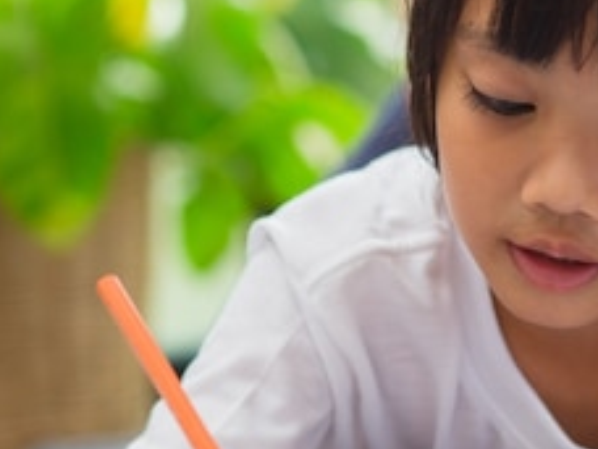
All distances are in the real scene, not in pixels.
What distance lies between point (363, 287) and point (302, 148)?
4.63 feet

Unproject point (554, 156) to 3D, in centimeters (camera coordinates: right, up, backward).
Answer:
(9, 2, -85)

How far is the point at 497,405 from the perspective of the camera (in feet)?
3.40

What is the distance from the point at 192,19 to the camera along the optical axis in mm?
2360

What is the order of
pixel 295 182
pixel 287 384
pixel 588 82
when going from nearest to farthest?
pixel 588 82 < pixel 287 384 < pixel 295 182

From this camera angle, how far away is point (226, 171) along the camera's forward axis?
2.41 meters

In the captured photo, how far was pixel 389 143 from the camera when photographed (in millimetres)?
1385

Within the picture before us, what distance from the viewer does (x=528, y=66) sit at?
0.86 metres

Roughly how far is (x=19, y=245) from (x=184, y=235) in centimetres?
19

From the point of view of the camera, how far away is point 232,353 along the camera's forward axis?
101 cm

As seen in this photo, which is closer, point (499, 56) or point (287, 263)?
point (499, 56)

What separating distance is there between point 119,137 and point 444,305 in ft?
4.74

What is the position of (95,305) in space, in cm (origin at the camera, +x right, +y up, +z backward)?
(-22, -9, -249)

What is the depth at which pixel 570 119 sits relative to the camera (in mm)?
851

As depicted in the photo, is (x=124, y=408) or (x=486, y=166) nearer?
(x=486, y=166)

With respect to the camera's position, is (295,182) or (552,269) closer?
(552,269)

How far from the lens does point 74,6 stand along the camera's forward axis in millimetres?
2348

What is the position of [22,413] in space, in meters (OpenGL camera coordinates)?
(-0.29, -0.20, -2.49)

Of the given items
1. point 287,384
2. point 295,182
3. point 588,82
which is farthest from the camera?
point 295,182

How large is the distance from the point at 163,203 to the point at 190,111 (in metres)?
0.34

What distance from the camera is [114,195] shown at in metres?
2.50

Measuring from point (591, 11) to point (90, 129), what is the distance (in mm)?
1543
